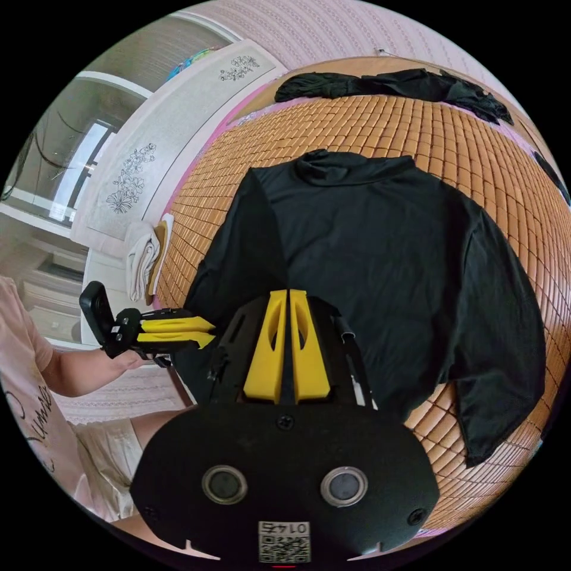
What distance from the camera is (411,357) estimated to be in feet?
0.494

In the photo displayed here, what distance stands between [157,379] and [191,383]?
57.86 inches

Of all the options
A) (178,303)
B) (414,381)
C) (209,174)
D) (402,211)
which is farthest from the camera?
(209,174)

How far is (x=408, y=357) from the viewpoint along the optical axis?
0.499ft

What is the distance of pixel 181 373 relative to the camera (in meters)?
0.379

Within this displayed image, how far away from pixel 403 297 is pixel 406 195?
0.483 feet

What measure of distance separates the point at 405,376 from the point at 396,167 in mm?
291

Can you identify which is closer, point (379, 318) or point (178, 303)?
point (379, 318)

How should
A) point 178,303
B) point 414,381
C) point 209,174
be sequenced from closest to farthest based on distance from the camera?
1. point 414,381
2. point 178,303
3. point 209,174

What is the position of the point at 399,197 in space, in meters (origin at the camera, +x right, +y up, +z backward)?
(0.161, 0.135, -0.184)

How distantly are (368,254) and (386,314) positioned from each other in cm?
8.1

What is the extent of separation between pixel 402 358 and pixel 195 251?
51.0 cm

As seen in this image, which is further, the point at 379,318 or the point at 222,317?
the point at 222,317

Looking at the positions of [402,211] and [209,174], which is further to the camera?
[209,174]

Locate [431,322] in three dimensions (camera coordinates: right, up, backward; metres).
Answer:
(0.164, -0.034, -0.145)

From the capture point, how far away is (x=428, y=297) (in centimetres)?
15.2

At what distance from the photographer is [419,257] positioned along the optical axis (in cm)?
16.5

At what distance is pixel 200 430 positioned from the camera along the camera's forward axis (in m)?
0.039

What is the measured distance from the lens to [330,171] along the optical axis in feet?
0.777

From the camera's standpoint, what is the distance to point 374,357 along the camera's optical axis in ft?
0.566

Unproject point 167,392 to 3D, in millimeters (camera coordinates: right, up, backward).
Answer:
(-1118, -942, -1155)

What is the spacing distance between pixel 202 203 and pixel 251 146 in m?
0.261

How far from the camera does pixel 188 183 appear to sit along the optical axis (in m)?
0.674
